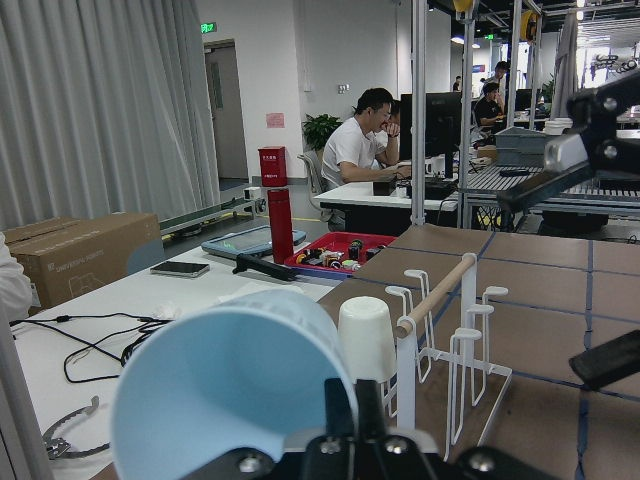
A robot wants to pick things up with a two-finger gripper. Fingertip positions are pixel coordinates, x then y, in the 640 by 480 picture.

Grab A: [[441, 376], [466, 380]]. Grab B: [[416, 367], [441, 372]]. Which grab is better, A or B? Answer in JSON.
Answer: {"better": "A", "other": "misses"}

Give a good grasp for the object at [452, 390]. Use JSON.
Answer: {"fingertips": [[443, 373], [465, 376]]}

